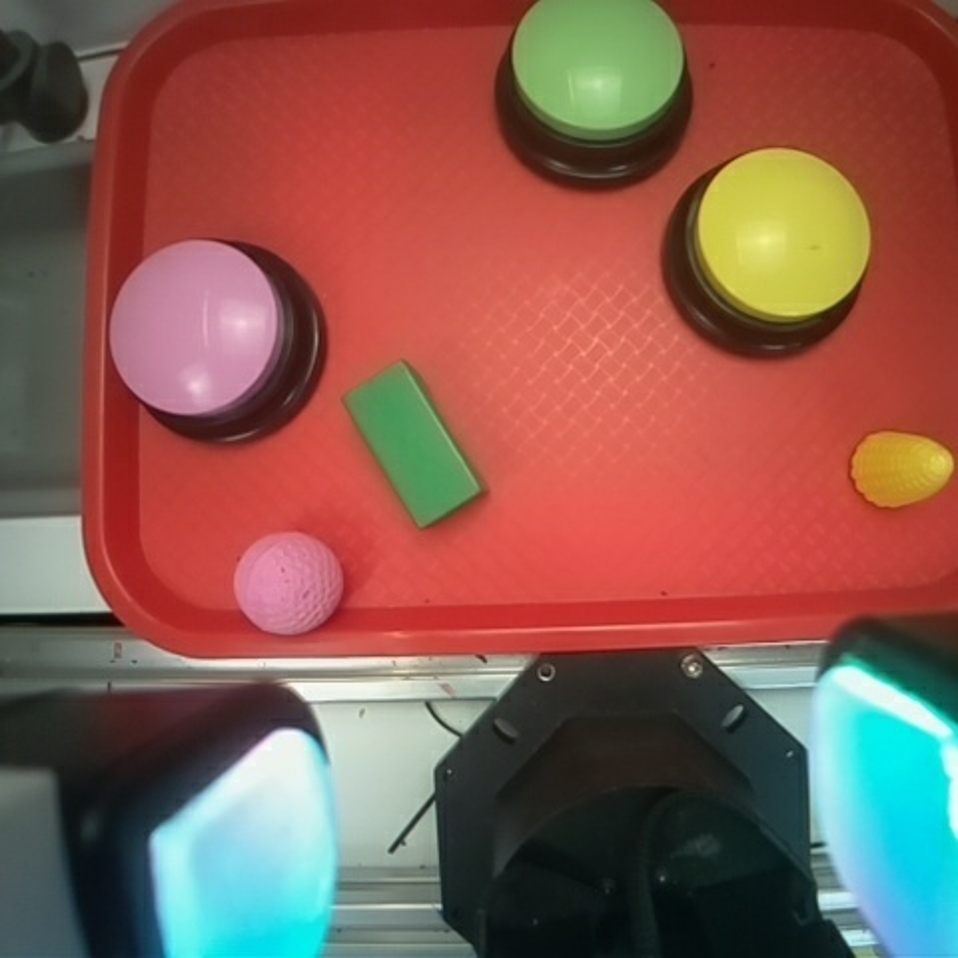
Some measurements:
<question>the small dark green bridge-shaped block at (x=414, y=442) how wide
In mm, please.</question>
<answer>I'd put it at 29 mm.</answer>
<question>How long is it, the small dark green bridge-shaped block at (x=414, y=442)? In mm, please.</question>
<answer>That's around 59 mm.</answer>
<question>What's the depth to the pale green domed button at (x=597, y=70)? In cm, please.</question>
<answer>It's roughly 24.9 cm from the lens.</answer>
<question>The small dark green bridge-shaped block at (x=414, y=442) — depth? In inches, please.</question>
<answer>Close to 9.7 in.</answer>
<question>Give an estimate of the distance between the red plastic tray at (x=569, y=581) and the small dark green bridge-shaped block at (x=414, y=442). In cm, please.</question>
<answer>My estimate is 8.6 cm.</answer>
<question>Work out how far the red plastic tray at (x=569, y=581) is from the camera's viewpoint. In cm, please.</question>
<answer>Around 27.6 cm.</answer>
